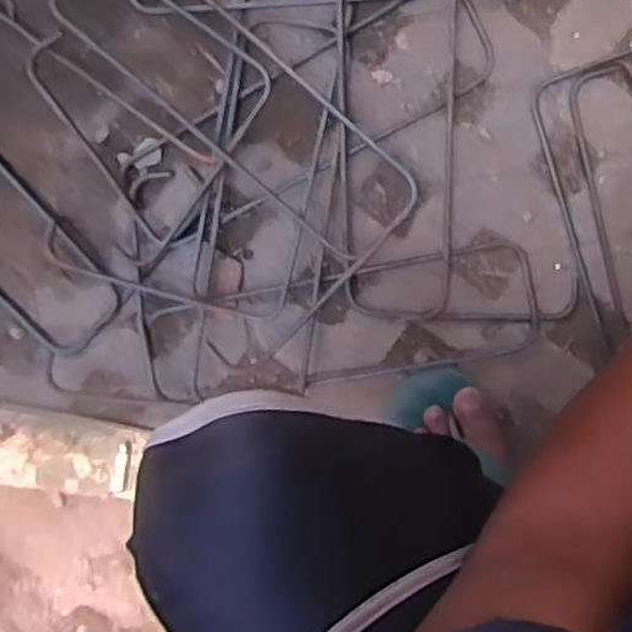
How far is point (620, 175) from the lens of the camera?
62.1 centimetres

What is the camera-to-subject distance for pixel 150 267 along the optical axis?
2.377 feet

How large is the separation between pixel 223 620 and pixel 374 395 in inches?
14.94

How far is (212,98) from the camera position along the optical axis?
0.682 metres

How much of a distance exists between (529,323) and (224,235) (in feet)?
0.933

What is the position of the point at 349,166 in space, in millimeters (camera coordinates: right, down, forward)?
(33, -136, 671)

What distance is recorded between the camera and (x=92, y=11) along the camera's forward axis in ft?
2.257

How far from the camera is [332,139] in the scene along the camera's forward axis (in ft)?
2.148

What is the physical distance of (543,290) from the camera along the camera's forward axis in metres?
0.664

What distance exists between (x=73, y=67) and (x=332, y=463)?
1.574 feet

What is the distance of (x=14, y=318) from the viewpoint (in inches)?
30.13

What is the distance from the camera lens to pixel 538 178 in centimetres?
64.1

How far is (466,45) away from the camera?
62.8 centimetres

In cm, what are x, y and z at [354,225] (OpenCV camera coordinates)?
(3.8, -8.4, 68.2)

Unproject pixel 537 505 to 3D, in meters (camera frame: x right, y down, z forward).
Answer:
(0.111, 0.091, 0.374)
